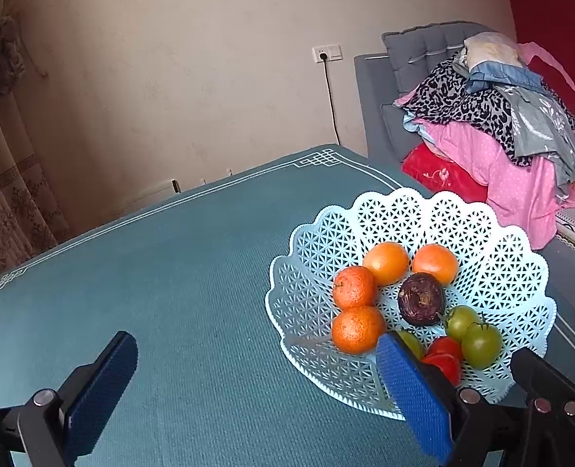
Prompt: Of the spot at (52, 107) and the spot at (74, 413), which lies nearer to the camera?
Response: spot at (74, 413)

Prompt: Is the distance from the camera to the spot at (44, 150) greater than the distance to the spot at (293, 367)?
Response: Yes

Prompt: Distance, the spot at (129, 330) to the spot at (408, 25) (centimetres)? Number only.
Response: 218.0

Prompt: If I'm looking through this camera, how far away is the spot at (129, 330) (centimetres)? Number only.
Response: 26.3

